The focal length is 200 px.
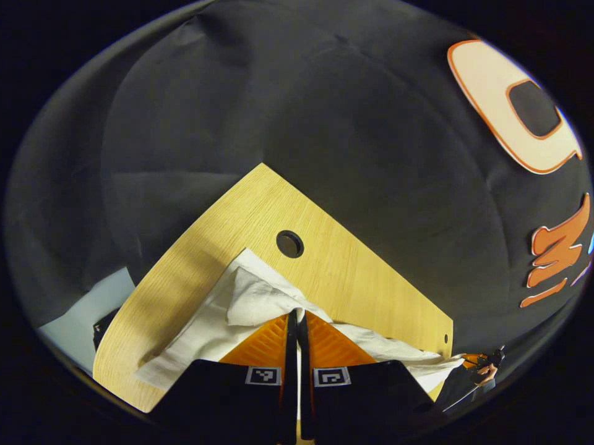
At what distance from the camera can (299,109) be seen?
11.41 inches

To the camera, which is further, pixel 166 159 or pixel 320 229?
pixel 320 229

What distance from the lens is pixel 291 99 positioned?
27.3 cm

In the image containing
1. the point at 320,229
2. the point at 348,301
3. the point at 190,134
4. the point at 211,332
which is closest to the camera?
the point at 211,332

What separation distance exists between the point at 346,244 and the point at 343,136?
0.28m

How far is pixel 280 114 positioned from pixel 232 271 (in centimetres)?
30.3

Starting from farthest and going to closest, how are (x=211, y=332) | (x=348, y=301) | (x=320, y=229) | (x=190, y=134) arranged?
(x=320, y=229) → (x=348, y=301) → (x=190, y=134) → (x=211, y=332)

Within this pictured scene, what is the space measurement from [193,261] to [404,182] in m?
0.38

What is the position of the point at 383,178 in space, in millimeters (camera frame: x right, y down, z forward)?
(163, -95, 337)

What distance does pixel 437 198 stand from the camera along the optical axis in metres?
0.31

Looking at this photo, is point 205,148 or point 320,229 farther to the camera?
point 320,229

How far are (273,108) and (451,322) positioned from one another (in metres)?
1.20

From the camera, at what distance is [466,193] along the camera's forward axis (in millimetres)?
266

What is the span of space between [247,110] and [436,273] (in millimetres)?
655

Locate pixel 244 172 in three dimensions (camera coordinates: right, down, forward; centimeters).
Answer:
(-11.7, -12.8, 41.8)

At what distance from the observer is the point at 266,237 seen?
331 millimetres

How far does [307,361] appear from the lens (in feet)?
0.23

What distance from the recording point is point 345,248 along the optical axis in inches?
17.56

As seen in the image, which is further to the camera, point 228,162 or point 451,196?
point 228,162

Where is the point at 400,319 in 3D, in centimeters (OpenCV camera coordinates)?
(27.7, 29.4, 41.6)

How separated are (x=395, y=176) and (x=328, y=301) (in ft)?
0.93

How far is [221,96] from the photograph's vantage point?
238 millimetres

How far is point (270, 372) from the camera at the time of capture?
2.21 inches
